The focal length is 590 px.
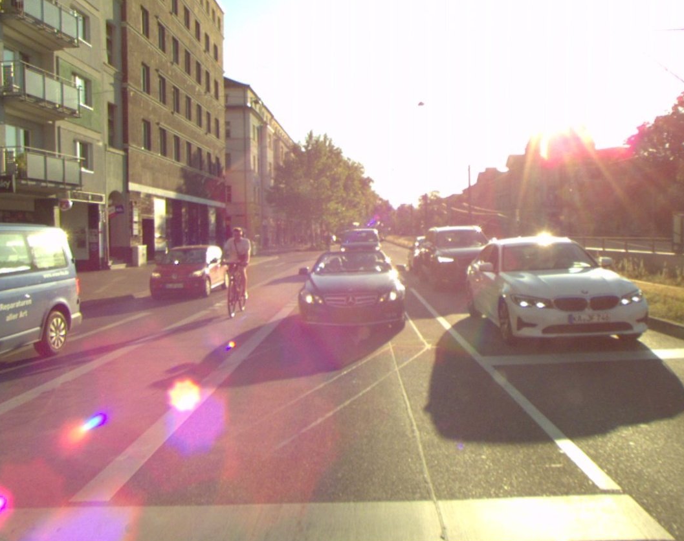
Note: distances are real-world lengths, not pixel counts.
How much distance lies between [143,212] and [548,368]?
2817 cm

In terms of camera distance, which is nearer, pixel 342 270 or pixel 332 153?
pixel 342 270

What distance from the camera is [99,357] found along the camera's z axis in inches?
357

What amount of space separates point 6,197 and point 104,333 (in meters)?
12.9

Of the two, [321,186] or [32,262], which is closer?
[32,262]

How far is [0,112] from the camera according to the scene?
63.7 feet

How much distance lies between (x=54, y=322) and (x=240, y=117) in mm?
56439

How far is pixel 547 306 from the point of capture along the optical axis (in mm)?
7581

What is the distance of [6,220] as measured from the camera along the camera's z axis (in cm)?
2392

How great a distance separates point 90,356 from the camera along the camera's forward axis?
29.7 feet

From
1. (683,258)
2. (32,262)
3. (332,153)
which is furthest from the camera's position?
(332,153)

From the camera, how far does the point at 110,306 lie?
15.6m

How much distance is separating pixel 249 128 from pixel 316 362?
57194 mm

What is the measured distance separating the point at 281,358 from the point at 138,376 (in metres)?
1.95

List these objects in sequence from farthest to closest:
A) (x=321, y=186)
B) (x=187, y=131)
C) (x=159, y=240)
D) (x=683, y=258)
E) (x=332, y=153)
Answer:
(x=332, y=153) > (x=321, y=186) > (x=187, y=131) > (x=159, y=240) > (x=683, y=258)

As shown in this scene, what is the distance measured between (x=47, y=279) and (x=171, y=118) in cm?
2987

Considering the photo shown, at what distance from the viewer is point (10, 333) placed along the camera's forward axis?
7427 mm

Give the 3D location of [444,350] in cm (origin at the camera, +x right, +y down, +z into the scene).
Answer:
(149, 115, 864)

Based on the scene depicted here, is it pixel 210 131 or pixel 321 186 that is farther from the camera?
pixel 321 186

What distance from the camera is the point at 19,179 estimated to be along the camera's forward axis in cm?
2037

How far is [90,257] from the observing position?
1077 inches

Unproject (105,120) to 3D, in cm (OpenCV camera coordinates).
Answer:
(-1128, -712, 2771)

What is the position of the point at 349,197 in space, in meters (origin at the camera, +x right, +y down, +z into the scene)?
(0.89, -9.35, 74.16)
